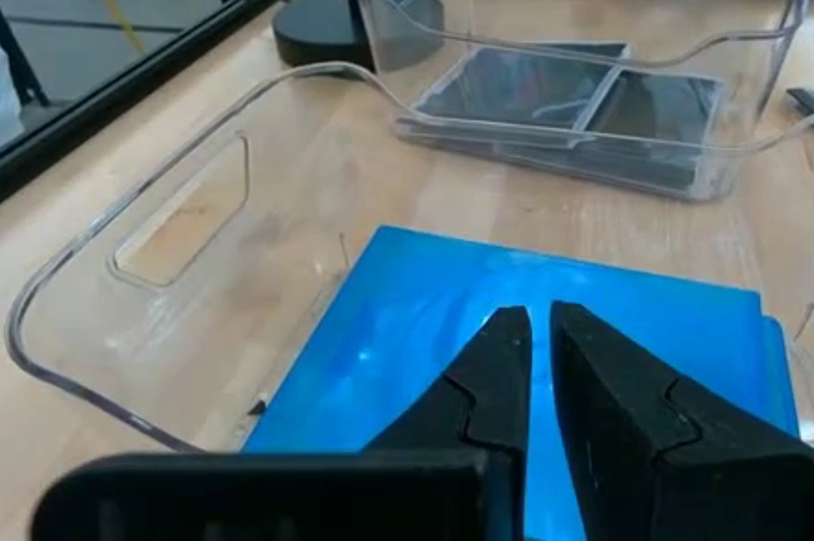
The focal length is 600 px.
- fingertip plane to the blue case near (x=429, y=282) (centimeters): 14
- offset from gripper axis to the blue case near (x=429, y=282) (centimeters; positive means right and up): [-3, -6]
